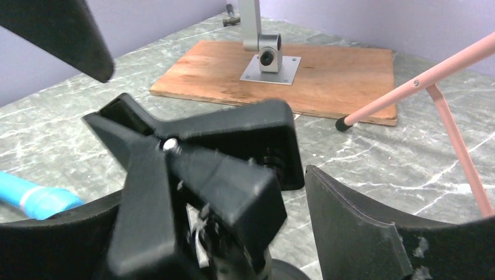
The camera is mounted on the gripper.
**Would the fingers be to the left of the salmon-pink perforated music stand at (x=480, y=49) in this picture?**
Yep.

**So in this frame, is the gripper off to the left or the right of the small metal bracket at (x=282, y=78)?**
Left.

**camera-relative depth of the salmon-pink perforated music stand at (x=480, y=49) versus the small metal bracket at (x=282, y=78): farther or closer?**
Closer.

